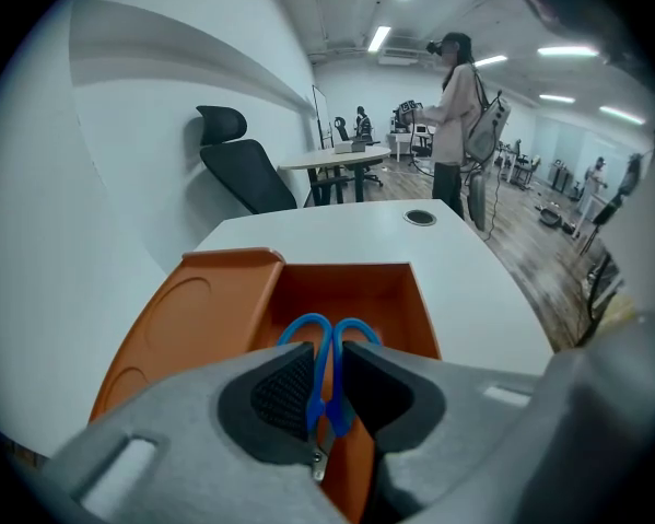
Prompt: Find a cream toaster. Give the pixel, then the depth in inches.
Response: not in view

Prompt: I need the depth offset of the orange container at (357, 288) relative to the point at (206, 299), please. Answer in inches.
Response: approximately 1.7 in

